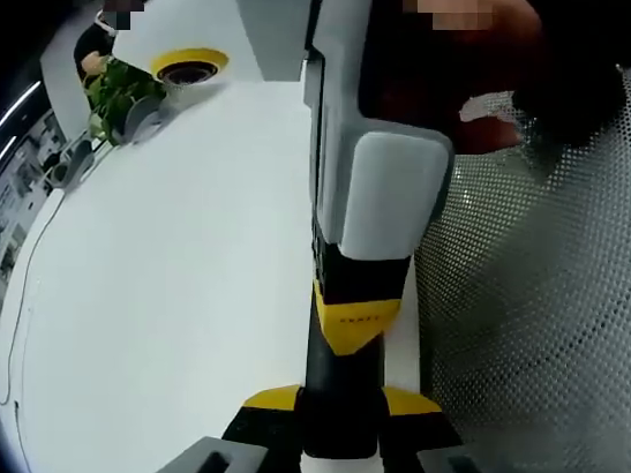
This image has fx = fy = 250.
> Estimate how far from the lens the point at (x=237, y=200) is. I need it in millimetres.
around 215 mm
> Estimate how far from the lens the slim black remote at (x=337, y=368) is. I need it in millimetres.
around 100 mm
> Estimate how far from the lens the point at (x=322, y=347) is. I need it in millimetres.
around 107 mm
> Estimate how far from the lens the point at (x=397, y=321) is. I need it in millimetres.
around 130 mm
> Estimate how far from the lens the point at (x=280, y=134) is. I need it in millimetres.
around 282 mm
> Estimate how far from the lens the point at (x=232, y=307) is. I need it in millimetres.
around 152 mm
